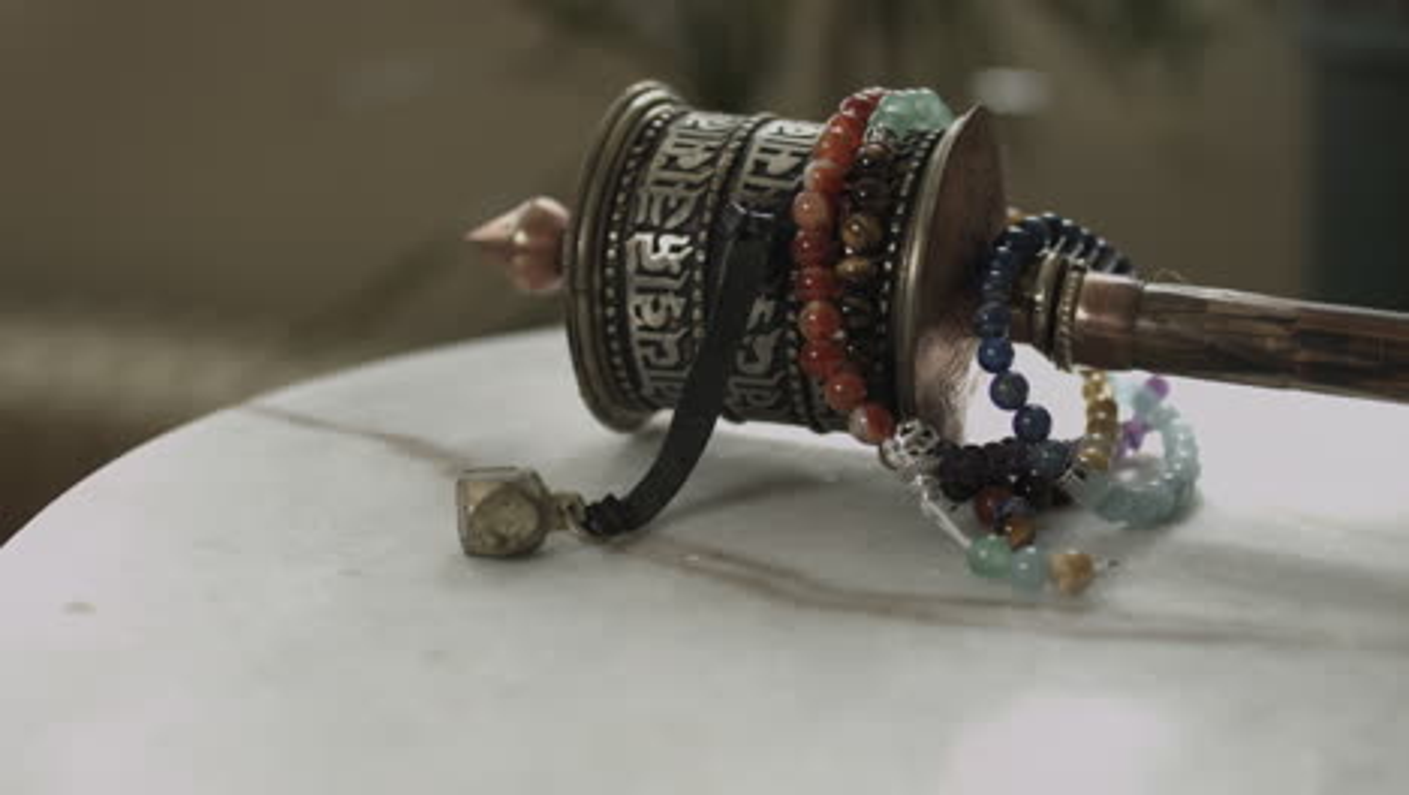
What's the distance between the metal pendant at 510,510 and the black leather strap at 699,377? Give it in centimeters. 4.5
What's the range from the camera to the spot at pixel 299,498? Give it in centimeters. 53.9
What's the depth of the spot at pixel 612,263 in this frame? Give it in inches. 20.9
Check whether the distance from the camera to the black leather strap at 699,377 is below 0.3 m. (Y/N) N
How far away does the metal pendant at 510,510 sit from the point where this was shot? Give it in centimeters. 50.6
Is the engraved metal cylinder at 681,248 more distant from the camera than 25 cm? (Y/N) Y
